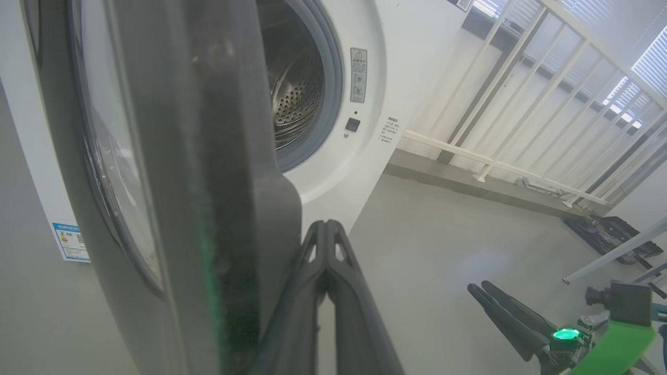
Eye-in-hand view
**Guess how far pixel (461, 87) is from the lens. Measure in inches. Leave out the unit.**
53.7

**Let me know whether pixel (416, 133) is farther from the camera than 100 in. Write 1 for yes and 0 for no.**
0

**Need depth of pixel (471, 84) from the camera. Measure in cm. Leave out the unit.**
134.0

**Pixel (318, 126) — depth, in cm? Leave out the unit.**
42.9

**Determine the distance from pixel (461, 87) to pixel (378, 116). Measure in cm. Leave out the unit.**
119.5

